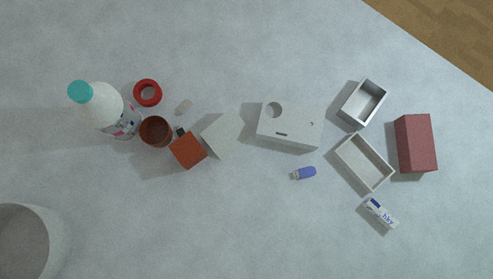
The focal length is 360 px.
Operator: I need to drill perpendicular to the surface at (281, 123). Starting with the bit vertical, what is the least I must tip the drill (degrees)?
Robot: 0 degrees
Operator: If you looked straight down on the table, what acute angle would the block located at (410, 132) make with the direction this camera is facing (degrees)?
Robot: 3 degrees
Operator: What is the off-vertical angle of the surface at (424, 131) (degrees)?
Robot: 90 degrees
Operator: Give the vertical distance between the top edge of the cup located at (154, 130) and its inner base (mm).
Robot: 33 millimeters
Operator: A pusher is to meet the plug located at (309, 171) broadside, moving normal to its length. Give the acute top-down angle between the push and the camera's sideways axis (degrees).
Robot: 76 degrees
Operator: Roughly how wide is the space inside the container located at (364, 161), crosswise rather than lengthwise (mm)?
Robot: 51 millimeters
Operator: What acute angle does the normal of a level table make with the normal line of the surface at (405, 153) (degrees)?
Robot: 90 degrees
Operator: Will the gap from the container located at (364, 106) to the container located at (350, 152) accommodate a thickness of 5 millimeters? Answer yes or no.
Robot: Yes
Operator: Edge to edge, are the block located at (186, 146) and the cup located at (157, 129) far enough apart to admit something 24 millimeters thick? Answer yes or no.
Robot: No
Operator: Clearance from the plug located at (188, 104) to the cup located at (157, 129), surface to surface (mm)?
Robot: 24 millimeters
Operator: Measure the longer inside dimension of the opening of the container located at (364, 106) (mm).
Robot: 72 millimeters
